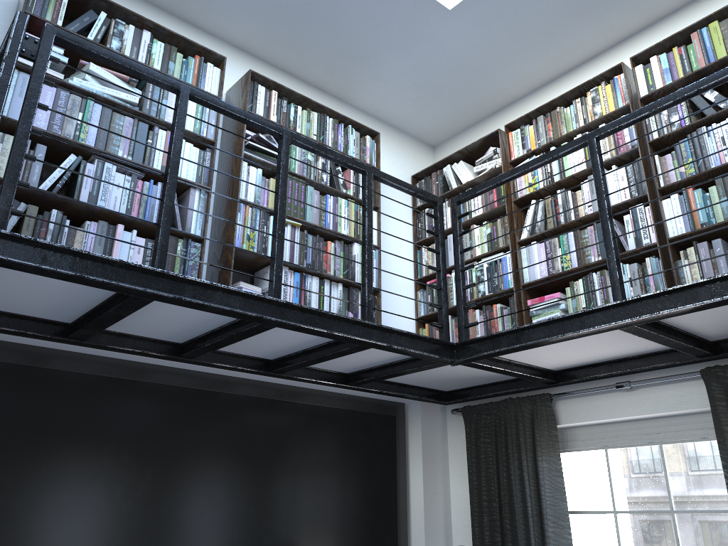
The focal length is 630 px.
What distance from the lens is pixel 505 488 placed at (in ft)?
12.2

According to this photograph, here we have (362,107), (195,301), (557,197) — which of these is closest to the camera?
(195,301)

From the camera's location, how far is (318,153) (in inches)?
119

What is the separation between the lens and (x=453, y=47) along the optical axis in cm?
412

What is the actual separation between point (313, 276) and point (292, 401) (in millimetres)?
761

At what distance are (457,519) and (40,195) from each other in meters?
3.12

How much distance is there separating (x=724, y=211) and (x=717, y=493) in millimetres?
1382

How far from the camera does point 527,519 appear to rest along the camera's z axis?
11.7 feet

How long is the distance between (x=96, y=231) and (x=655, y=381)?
2.85 metres

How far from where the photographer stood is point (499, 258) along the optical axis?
13.2 ft

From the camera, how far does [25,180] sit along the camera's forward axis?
273 centimetres

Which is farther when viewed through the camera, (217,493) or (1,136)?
(217,493)

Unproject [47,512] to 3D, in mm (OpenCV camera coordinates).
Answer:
(-1373, 1152, 2736)

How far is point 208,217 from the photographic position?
10.6ft

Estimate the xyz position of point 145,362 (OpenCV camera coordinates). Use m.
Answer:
(-1.11, 0.58, 3.20)

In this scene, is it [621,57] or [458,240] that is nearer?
[458,240]

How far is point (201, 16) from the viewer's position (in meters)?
3.87

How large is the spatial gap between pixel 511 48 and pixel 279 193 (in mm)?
2178

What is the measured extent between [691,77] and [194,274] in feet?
9.12

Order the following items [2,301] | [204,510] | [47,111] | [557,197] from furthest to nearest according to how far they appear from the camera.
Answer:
1. [557,197]
2. [204,510]
3. [47,111]
4. [2,301]

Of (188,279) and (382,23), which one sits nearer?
(188,279)

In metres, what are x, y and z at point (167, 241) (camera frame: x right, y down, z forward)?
(-0.73, -0.02, 2.34)

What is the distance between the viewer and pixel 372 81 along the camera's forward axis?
4434 mm
